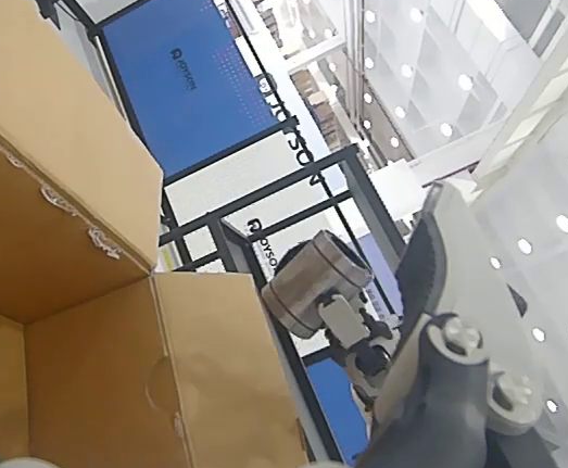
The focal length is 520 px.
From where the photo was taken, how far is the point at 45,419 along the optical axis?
1.572 ft

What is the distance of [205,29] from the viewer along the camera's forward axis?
349.8cm

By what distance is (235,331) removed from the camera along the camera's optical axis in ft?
1.753

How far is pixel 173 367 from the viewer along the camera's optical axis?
0.477 metres

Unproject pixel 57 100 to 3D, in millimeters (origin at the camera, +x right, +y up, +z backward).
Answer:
(-176, 104, -377)

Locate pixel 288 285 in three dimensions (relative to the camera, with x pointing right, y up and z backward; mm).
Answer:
(2, -37, -399)

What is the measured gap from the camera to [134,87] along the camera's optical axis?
3.501 m

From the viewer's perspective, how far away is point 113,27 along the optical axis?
3.577 m

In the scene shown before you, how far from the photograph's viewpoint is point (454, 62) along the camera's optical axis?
6.978m

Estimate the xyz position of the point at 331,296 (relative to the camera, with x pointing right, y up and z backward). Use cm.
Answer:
(3.3, -4.5, -39.8)

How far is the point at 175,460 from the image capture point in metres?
0.446

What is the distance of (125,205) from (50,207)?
10.0cm

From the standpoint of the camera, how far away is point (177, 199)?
3387 mm
